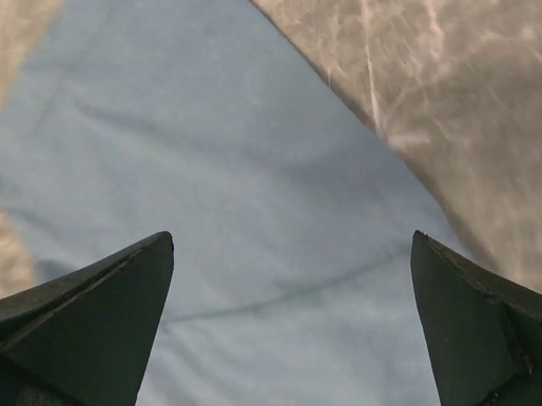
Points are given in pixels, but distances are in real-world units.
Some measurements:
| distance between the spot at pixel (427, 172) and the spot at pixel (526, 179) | 4.1 cm |
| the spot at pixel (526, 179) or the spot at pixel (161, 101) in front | the spot at pixel (526, 179) |
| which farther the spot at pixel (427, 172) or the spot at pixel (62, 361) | the spot at pixel (427, 172) |
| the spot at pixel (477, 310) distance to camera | 8.7 cm |
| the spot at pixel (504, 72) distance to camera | 15.8 cm |
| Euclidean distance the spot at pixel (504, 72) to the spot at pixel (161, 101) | 15.8 cm |
